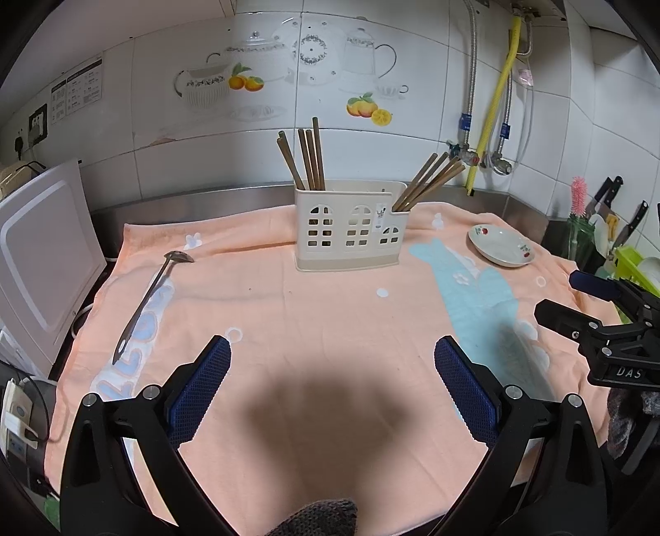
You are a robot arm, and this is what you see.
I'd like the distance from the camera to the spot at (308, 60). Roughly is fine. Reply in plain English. The depth at the spot at (308, 60) is 0.35 m.
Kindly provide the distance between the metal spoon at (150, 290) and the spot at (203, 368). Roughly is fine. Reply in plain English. The vector from the metal spoon at (150, 290) to the spot at (203, 368) has a length of 0.34 m.
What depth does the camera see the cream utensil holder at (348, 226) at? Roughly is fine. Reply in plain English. The depth of the cream utensil holder at (348, 226) is 0.40 m.
